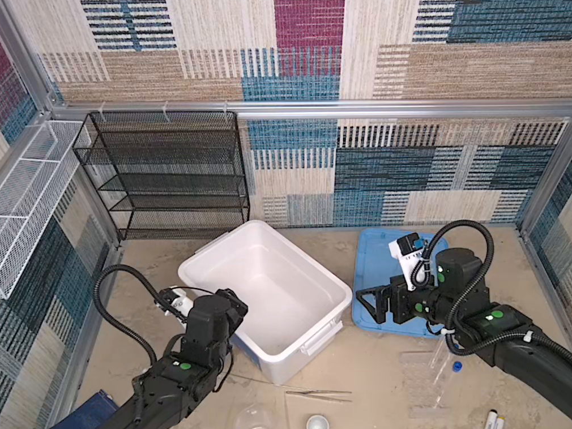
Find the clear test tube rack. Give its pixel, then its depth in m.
(428, 393), 0.909 m
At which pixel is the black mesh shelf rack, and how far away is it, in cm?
(143, 164), 110.6 cm
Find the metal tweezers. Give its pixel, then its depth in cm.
(322, 394), 91.8 cm
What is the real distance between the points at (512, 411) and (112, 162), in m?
1.066
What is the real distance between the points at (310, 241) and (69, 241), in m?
0.612
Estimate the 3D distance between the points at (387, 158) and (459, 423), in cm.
65.5
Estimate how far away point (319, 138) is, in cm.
106.1
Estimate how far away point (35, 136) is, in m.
0.880
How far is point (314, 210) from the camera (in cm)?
123.1
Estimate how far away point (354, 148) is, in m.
1.091
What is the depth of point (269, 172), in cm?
113.5
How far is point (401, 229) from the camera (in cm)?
128.4
